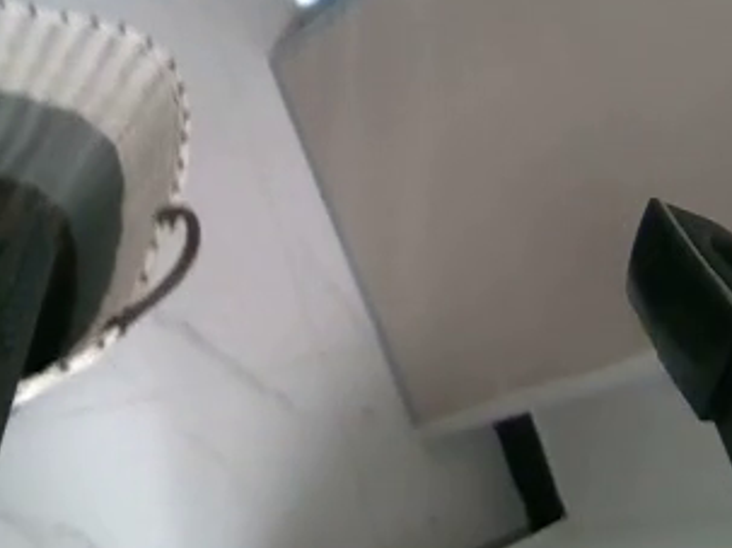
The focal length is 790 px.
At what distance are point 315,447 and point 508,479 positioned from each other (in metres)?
0.462

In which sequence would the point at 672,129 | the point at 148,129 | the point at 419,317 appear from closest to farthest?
1. the point at 148,129
2. the point at 672,129
3. the point at 419,317

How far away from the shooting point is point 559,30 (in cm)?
119.7

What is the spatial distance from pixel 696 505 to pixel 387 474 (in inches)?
19.70

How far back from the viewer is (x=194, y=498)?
115.6 centimetres

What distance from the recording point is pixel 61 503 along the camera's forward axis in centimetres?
103.3

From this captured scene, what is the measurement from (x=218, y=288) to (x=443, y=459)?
21.33 inches

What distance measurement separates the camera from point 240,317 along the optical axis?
4.287 ft

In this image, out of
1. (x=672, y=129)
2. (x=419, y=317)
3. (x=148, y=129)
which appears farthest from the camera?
(x=419, y=317)

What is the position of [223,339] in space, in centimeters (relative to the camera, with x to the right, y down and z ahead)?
(-23.7, 10.6, 127.2)

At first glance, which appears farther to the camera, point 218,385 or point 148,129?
point 218,385

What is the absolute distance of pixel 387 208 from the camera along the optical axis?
144.1 cm

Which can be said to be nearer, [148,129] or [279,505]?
[148,129]

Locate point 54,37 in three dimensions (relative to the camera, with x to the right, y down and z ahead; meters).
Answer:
(-0.330, -0.250, 0.787)

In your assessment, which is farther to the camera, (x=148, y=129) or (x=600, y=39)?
(x=600, y=39)

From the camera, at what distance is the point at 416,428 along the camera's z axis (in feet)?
4.827

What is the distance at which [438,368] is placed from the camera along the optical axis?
1.422m

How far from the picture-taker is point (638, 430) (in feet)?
4.551

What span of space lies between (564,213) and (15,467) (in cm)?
87.3

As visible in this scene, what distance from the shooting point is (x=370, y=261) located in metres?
1.479

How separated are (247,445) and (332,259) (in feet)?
1.314

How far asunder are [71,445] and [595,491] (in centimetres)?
91.7

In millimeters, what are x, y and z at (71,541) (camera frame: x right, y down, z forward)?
(-398, 361, 1026)
